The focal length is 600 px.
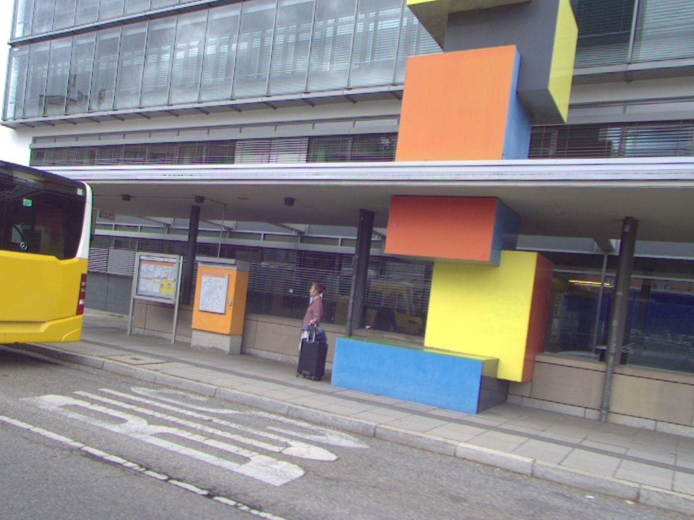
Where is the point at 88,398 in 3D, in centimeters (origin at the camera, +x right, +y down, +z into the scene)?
(-339, 174, 751)

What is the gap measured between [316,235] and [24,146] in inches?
584

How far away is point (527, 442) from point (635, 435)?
261cm

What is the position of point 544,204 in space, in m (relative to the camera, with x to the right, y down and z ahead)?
(3.02, -0.80, 9.73)

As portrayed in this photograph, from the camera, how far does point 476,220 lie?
31.9 ft

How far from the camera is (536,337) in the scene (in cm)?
1034

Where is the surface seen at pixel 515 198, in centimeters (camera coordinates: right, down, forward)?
(253, -88, 953)

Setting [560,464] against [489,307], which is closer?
[560,464]

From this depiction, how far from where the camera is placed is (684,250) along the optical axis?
44.0 feet

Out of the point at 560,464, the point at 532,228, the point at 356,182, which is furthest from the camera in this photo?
the point at 532,228

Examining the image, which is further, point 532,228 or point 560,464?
point 532,228

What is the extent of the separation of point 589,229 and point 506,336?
3.04 m

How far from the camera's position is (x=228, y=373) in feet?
32.8

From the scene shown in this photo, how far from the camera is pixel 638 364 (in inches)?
397

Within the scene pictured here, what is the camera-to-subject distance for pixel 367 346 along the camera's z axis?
390 inches

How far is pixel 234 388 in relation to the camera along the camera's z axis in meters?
8.70

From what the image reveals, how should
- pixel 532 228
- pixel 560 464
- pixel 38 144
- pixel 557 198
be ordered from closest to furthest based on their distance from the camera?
pixel 560 464, pixel 557 198, pixel 532 228, pixel 38 144

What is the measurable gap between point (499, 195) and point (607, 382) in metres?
3.41

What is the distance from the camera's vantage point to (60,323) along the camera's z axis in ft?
30.8

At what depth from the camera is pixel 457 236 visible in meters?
9.79

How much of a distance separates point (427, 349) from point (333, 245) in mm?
11069

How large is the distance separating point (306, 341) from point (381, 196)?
275cm

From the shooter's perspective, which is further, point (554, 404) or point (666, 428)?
point (554, 404)
